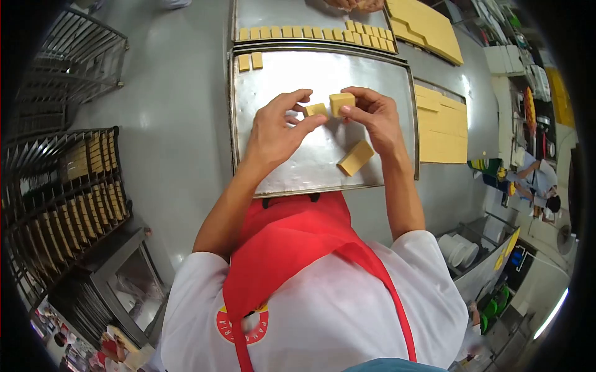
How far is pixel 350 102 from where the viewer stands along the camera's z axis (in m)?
0.282

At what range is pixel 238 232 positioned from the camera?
12.07 inches

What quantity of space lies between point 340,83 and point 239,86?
21.4 centimetres

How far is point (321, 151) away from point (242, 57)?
0.855 ft

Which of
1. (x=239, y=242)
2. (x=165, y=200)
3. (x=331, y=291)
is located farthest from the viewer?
(x=165, y=200)

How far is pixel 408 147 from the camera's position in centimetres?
41.5

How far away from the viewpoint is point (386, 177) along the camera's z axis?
34.1 cm

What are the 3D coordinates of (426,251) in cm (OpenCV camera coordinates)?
(25.0, 10.9, 27.6)

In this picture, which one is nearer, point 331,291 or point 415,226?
point 331,291

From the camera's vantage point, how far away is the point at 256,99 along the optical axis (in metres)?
0.347

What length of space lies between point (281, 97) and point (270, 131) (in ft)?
0.203

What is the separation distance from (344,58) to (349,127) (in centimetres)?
16.6

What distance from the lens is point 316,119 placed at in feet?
0.877

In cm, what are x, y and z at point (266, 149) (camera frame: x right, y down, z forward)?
(-3.6, -6.0, 26.2)

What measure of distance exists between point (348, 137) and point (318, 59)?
7.38 inches

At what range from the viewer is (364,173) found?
0.413m

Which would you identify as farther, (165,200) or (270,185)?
(165,200)

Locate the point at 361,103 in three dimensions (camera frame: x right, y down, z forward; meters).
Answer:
(0.132, -0.167, 0.315)

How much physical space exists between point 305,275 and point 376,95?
0.979 ft

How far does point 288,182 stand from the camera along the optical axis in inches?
15.60

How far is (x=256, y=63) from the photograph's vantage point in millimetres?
317

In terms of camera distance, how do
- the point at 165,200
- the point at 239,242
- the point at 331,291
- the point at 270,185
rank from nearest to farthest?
the point at 331,291, the point at 239,242, the point at 270,185, the point at 165,200

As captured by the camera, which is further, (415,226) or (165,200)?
(165,200)
